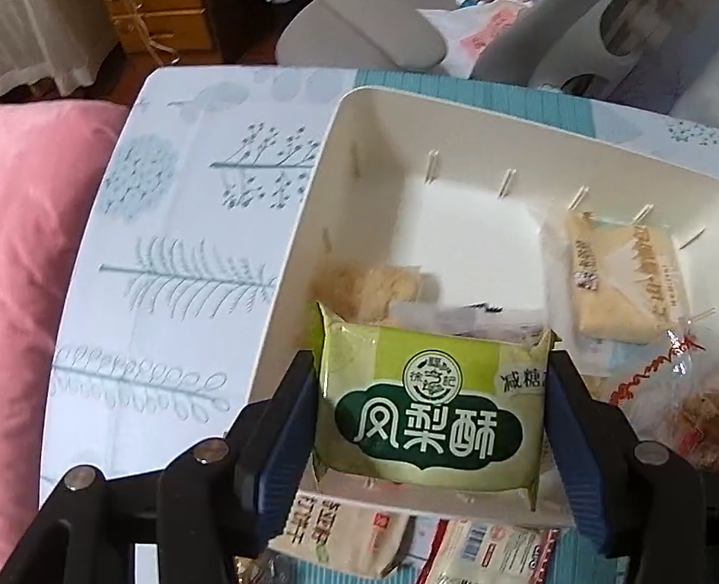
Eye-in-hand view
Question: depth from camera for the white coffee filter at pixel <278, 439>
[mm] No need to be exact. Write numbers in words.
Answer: No white coffee filter visible

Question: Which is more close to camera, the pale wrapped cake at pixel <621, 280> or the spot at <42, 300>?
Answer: The pale wrapped cake at pixel <621, 280>

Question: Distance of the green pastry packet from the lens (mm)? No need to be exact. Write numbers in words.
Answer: One hundred three millimetres

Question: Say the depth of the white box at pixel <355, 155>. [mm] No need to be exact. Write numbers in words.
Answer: Three hundred twenty-six millimetres

